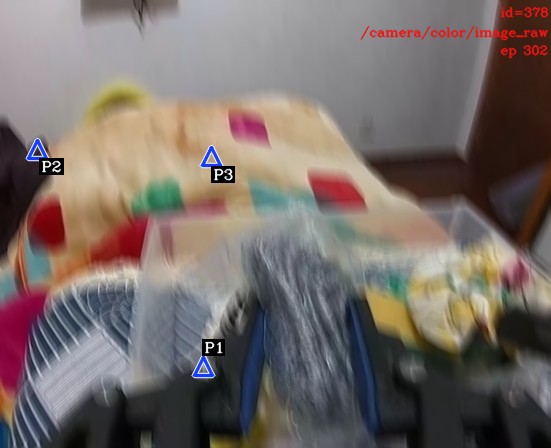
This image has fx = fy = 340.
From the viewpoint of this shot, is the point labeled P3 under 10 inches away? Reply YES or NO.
NO
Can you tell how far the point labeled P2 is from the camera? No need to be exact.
25 inches.
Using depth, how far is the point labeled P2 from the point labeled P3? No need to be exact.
I get 18 inches.
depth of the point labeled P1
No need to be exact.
Somewhere near 3 inches.
